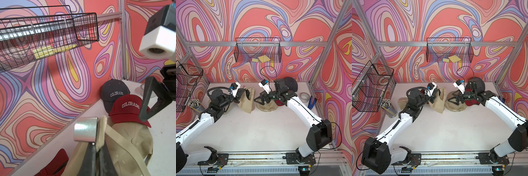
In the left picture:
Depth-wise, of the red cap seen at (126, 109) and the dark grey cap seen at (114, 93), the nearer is the red cap.
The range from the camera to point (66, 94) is 0.561 m.
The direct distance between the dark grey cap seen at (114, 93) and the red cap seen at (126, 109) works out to 0.156 m.
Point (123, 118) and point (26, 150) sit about 0.462 m from each other.
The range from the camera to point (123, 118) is 0.414 m.
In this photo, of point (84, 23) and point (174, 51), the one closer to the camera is point (174, 51).
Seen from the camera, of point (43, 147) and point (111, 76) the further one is point (111, 76).
